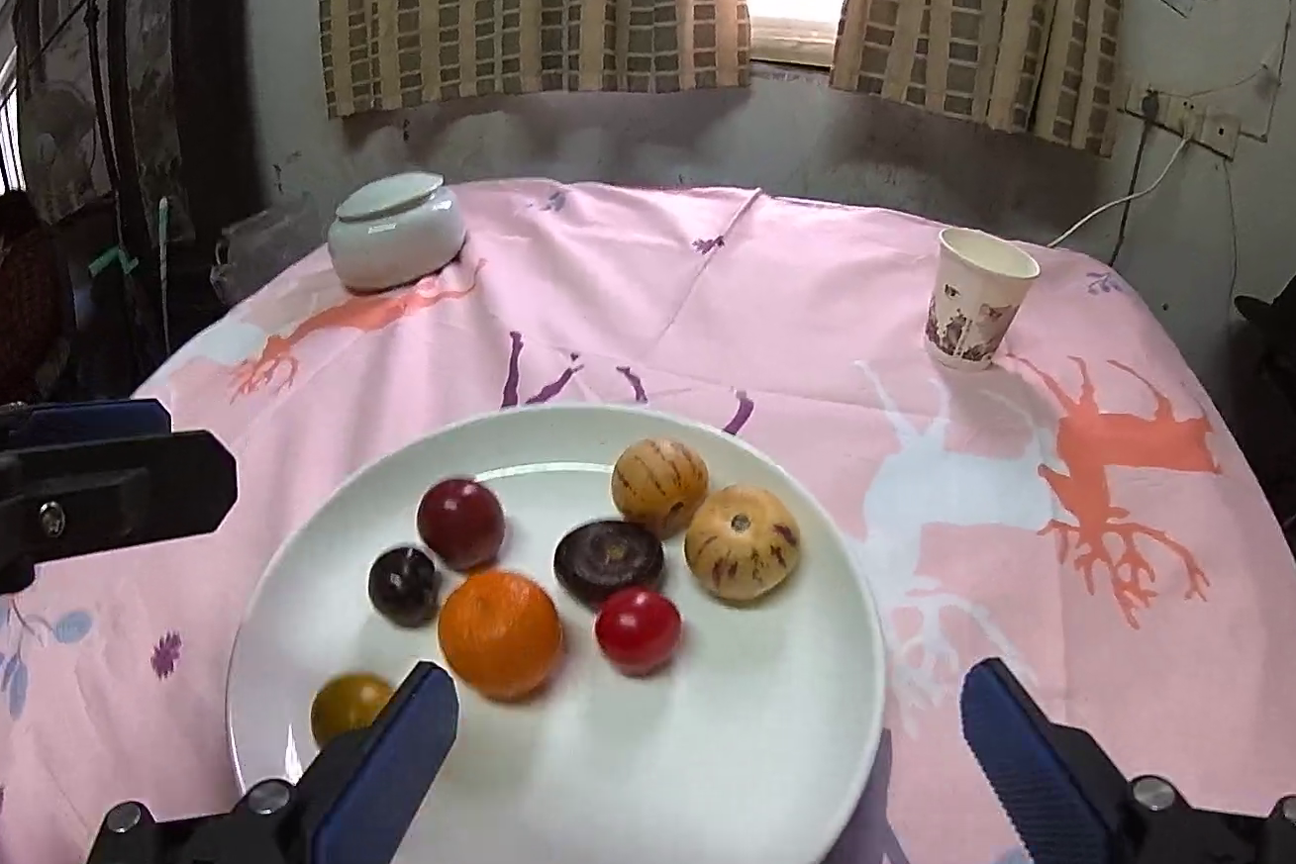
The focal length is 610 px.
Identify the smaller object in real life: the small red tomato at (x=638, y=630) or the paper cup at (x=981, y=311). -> The small red tomato
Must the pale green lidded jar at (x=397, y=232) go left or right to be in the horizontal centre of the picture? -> Right
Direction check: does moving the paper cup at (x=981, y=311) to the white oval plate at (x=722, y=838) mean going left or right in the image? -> Left
